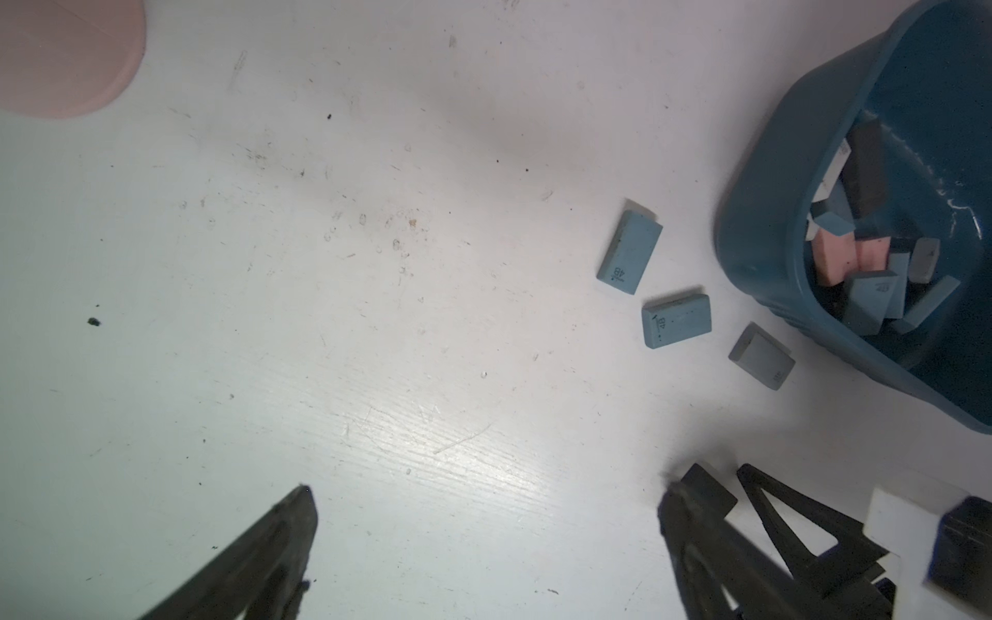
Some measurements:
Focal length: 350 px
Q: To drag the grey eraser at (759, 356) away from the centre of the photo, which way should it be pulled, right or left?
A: Right.
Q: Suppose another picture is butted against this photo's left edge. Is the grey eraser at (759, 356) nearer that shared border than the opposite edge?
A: No.
